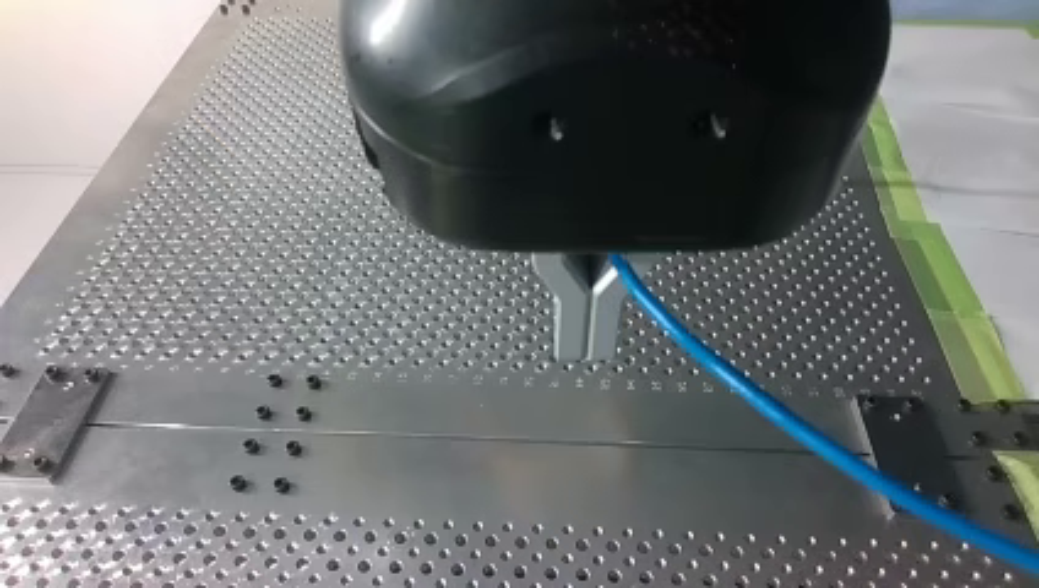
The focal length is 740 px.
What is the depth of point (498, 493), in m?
0.52
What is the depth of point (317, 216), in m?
0.72
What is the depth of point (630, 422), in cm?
55.6
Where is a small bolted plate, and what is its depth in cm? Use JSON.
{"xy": [47, 422], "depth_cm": 54.8}
